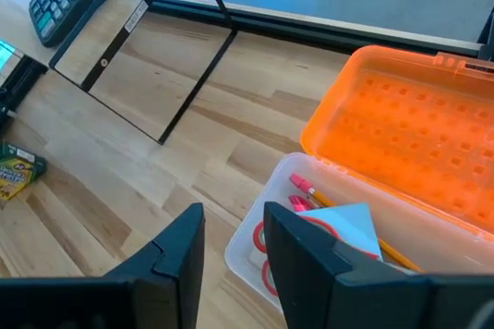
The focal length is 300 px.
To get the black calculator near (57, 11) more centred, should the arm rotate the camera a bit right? no
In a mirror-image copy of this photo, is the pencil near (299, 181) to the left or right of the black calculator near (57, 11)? left
